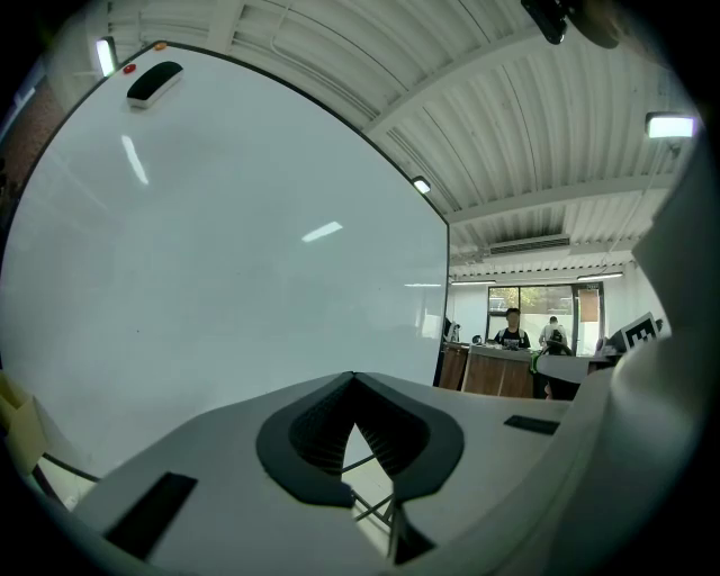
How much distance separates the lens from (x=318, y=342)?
0.293 m

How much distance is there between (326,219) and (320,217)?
0.048 feet

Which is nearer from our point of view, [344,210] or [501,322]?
[344,210]

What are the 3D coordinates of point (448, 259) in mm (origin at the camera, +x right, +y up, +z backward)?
(404, 122, -711)

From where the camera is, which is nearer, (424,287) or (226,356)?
(226,356)

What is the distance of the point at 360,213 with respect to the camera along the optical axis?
368 mm

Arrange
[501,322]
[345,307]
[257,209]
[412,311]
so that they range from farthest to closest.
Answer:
[501,322] > [412,311] > [345,307] > [257,209]

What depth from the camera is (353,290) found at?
0.348 metres

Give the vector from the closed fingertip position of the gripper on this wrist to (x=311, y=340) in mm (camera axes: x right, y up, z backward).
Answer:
(-92, -41, -173)

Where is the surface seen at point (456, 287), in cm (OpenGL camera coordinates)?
(259.8, -3.4, -417.8)

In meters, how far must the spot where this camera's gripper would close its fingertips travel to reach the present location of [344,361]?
0.243

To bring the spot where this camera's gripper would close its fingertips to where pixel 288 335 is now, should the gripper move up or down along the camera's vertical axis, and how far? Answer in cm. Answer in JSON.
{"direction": "down", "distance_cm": 2.7}

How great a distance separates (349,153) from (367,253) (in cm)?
25.5

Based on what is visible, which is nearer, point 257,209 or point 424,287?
point 257,209

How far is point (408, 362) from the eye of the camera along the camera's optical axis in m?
0.485

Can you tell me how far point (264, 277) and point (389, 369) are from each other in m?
0.374

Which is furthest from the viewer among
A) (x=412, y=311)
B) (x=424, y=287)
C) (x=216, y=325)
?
(x=424, y=287)

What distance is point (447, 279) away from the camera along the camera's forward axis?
691 millimetres

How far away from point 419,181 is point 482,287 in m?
3.599

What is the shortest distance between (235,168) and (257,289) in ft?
0.646

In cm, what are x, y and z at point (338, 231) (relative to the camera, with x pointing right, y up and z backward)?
(-4.2, 11.0, -32.7)

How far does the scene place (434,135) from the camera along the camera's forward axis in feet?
4.014

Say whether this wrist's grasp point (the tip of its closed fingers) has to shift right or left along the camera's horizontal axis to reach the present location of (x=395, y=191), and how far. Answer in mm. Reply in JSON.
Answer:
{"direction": "right", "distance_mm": 101}

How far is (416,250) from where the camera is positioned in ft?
1.717

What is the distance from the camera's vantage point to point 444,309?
67.0cm

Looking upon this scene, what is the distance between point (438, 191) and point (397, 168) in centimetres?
193.4

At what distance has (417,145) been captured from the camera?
138.4 cm
